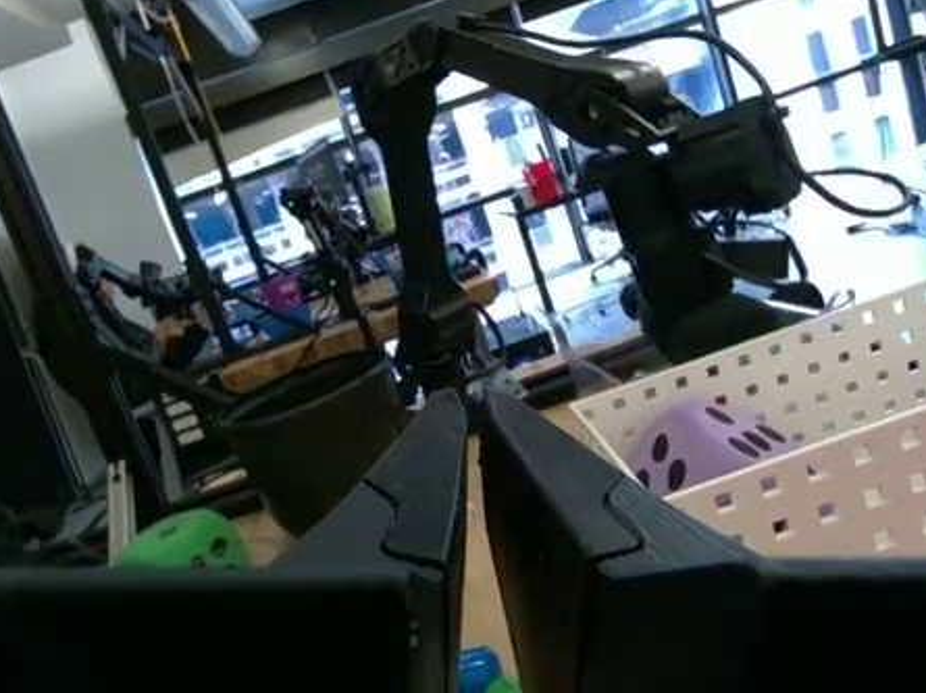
**If the purple die at <706, 440> stays put, which way does the white basket at <918, 388> go to reach it, right or left?
a. right
b. left**
b.

**Gripper should avoid the purple die at <706, 440>. Up or down in the image?
a. down
b. up**
b.

